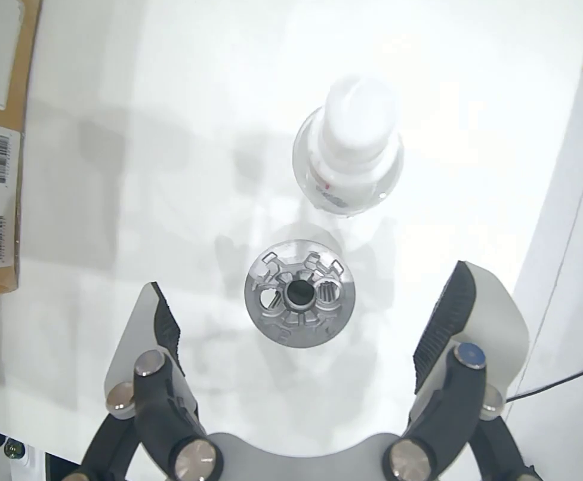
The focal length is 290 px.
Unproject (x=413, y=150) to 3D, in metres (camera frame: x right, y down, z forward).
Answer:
(0.080, -0.057, 0.186)

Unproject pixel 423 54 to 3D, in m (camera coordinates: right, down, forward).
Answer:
(0.084, -0.119, 0.179)

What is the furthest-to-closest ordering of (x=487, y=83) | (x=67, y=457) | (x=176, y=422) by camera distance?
1. (x=67, y=457)
2. (x=487, y=83)
3. (x=176, y=422)

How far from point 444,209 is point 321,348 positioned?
132 millimetres

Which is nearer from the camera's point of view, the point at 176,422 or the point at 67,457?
the point at 176,422

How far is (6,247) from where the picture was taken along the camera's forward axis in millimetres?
227

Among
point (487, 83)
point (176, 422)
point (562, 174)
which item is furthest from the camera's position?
point (562, 174)

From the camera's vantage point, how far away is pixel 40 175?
22.5 cm

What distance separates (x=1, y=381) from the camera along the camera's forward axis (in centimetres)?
25.2

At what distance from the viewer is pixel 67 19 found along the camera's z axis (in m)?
0.208

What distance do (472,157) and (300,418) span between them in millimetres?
227

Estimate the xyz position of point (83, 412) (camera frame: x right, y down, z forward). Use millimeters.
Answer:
(-178, 147, 243)

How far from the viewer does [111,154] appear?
0.705ft

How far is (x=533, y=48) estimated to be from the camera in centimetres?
16.9

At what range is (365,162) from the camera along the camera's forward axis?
0.072m

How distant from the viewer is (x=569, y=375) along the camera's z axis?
69.4 centimetres

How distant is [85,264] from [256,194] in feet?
0.469

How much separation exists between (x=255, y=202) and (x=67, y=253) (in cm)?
15.2

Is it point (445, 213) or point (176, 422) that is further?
point (445, 213)

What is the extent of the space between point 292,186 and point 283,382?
0.479ft

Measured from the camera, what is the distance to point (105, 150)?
8.47 inches

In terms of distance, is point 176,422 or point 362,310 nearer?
point 176,422
